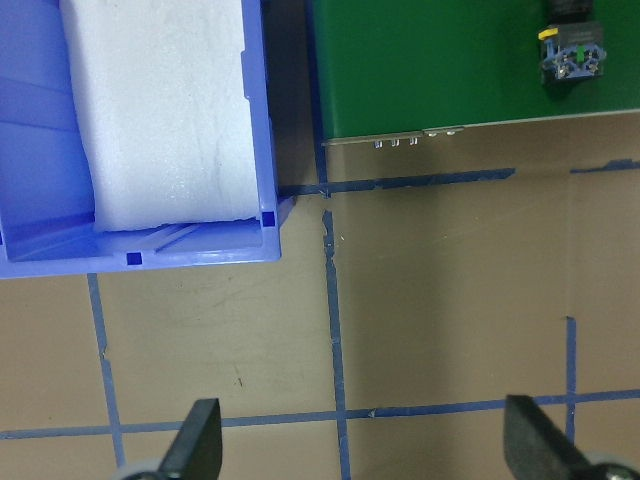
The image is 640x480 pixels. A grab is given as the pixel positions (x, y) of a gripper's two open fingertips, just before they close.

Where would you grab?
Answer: [[560, 12], [579, 91]]

